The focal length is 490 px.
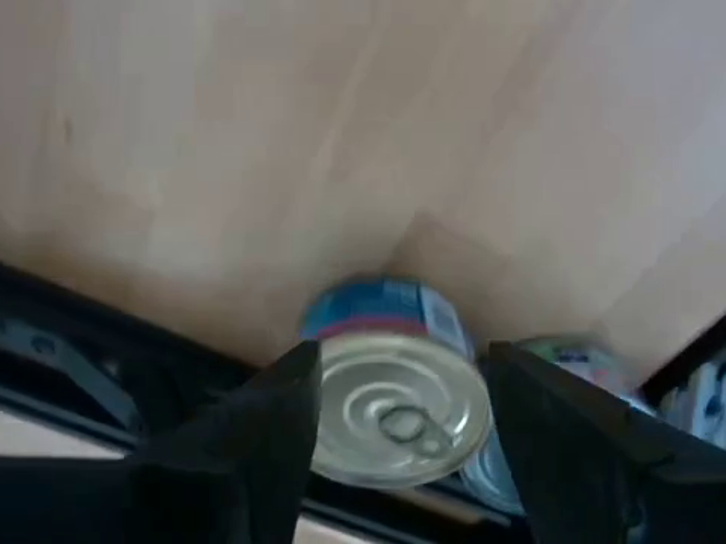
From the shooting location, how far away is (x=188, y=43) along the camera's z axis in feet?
0.533

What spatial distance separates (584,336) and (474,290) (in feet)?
0.180

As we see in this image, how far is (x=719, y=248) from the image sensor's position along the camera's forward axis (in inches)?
7.53

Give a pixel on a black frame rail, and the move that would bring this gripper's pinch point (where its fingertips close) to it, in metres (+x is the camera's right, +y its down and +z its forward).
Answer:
(24,327), offset (-0.158, 0.005, 0.103)

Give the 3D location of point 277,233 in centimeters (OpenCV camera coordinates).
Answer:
(-3.5, -1.6, 20.0)

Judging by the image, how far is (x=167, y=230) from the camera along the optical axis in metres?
0.202

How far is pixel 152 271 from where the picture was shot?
21.3 cm

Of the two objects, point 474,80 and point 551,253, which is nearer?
point 474,80

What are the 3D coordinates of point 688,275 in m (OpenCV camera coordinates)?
(0.130, 0.002, 0.198)

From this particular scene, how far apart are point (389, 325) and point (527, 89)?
3.58 inches

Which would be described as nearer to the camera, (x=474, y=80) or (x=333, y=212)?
(x=474, y=80)

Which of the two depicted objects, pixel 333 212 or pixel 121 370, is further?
pixel 121 370

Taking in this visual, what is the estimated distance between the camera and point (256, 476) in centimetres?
6.1

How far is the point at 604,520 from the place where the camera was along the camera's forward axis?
63mm

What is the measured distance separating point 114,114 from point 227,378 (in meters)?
0.122

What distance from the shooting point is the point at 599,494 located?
0.064m

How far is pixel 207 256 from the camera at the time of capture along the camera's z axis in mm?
207
